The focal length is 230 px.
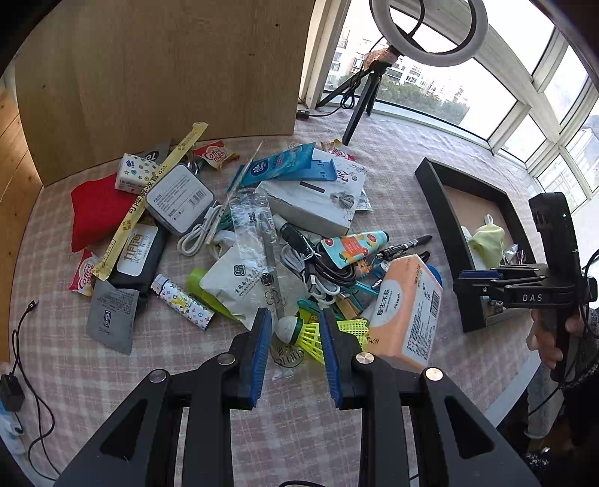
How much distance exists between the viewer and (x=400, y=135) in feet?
1.555

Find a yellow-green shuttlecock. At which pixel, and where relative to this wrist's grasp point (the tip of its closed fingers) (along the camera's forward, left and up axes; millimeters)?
[307, 332], offset (68, -11, -35)

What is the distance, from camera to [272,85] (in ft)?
0.964

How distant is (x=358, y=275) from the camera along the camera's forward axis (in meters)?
0.261

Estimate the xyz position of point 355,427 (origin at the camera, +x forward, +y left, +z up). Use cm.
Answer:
(19.5, -6.5, -19.1)

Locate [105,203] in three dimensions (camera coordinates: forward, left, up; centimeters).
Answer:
(21.3, 24.3, 6.5)

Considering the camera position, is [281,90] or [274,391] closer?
[274,391]

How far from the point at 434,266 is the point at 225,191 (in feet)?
1.075

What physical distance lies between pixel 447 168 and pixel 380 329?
380mm

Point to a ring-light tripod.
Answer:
(363, 101)

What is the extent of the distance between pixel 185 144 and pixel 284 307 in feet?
0.820

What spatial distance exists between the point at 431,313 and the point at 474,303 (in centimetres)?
11.9

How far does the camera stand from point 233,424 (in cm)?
17.8

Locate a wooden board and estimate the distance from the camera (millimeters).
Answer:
(169,75), 226 millimeters

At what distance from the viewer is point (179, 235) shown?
0.793 ft

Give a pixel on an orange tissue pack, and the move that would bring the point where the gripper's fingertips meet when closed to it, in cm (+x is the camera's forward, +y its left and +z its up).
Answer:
(404, 311), offset (6.2, -10.1, -1.8)

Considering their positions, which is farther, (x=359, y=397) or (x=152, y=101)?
(x=152, y=101)

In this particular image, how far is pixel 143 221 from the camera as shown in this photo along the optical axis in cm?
24.4

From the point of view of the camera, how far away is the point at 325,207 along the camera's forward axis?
10.31 inches

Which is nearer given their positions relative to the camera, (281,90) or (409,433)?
(409,433)

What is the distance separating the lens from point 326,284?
0.225 meters
